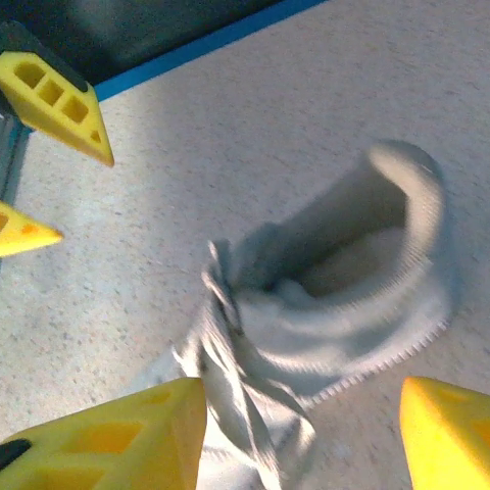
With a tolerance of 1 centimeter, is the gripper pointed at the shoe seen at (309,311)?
no
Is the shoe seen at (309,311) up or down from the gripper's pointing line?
down
